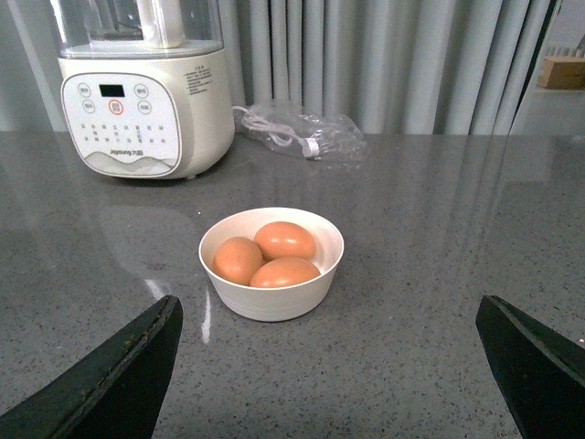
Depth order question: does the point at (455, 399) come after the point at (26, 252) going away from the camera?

no

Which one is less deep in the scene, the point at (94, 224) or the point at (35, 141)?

The point at (94, 224) sits closer.

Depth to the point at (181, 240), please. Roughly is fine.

Roughly 0.40 m.

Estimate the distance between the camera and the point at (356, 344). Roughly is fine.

I'd say 0.27 m.

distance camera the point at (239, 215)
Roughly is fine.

Approximately 0.34 m.

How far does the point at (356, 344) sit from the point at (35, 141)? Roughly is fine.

I'd say 0.77 m.

